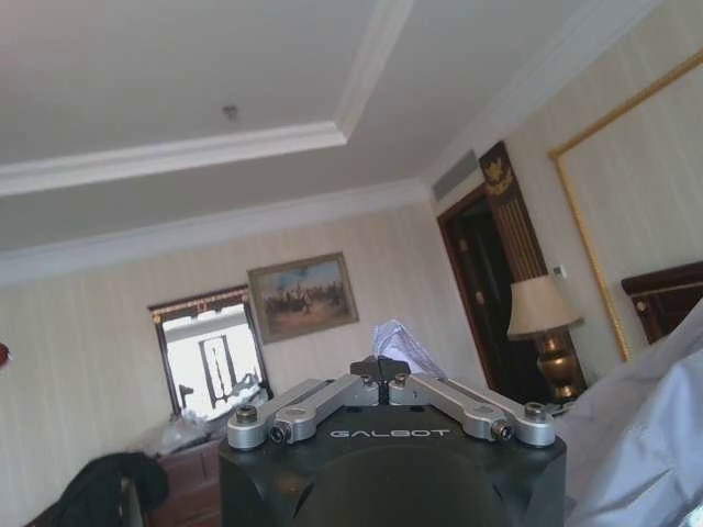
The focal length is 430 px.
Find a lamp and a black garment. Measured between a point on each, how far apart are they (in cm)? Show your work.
Lamp: pixel (543, 314), depth: about 243.9 cm
Black garment: pixel (100, 483), depth: about 232.8 cm
Difference across the image: about 261.0 cm
Depth difference = 243.9 - 232.8 = 11.1 cm
Straight-line distance = sqrt(difference across the image^2 + depth difference^2) = sqrt(261.0^2 + 11.1^2) = 261.2 cm
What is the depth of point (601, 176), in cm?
224.1
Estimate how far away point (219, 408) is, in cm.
314.9
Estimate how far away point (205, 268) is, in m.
3.448
